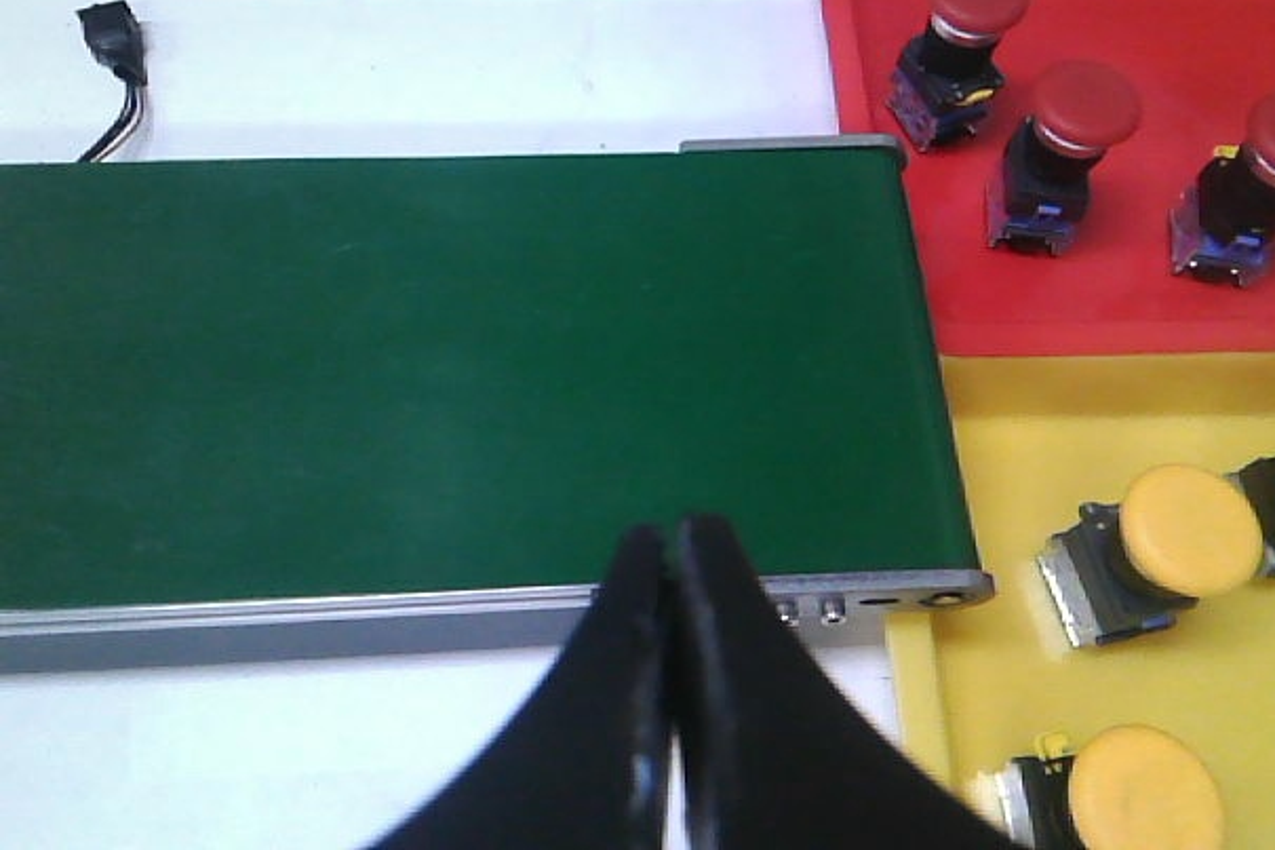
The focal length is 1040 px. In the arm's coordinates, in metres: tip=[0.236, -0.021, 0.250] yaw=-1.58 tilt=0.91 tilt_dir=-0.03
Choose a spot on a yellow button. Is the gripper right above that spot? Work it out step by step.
Yellow button: at (1141, 791)
Spot straight below the gripper: (679, 836)
Offset right in the picture ≈ 0.113 m
Offset up in the picture ≈ 0.001 m
Picture right, in the arm's axes = (cos(yaw), sin(yaw)) = (cos(-1.58), sin(-1.58)) = (-0.009, -1.000)
Picture up, in the arm's axes = (-sin(yaw), cos(yaw)) = (1.000, -0.009)
Move = offset right × picture right + offset up × picture up = 0.113 × (-0.009, -1.000) + 0.001 × (1.000, -0.009) = (0.000, -0.113) m
Goal = tip + move = (0.236, -0.021) + (0.000, -0.113) = (0.236, -0.134) m
Distance to move = √(0.000² + (-0.113)²) = 0.113 m
Lined up (within 0.02 m)? 0.113 ≥ 0.02, so no
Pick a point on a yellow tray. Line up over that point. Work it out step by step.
Yellow tray: at (1248, 680)
Spot straight below the gripper: (679, 836)
Offset right in the picture ≈ 0.188 m
Offset up in the picture ≈ 0.044 m
Picture right, in the arm's axes = (cos(yaw), sin(yaw)) = (cos(-1.58), sin(-1.58)) = (-0.009, -1.000)
Picture up, in the arm's axes = (-sin(yaw), cos(yaw)) = (1.000, -0.009)
Move = offset right × picture right + offset up × picture up = 0.188 × (-0.009, -1.000) + 0.044 × (1.000, -0.009) = (0.042, -0.188) m
Goal = tip + move = (0.236, -0.021) + (0.042, -0.188) = (0.278, -0.209) m
Distance to move = √(0.042² + (-0.188)²) = 0.193 m
Lined up before moving (within 0.02 m)? 0.193 ≥ 0.02, so no
